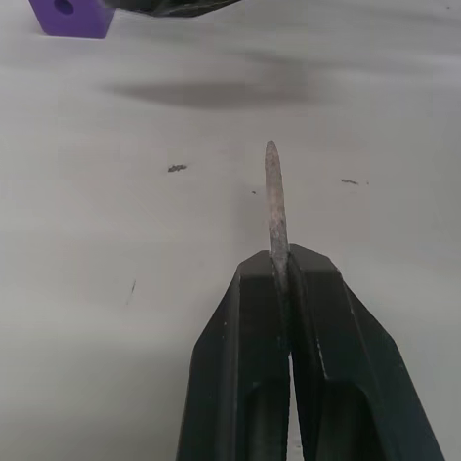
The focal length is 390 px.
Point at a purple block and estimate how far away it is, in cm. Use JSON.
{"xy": [65, 14], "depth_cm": 16.7}
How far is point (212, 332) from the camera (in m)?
0.07
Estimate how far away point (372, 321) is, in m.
0.07
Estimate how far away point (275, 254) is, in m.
0.09
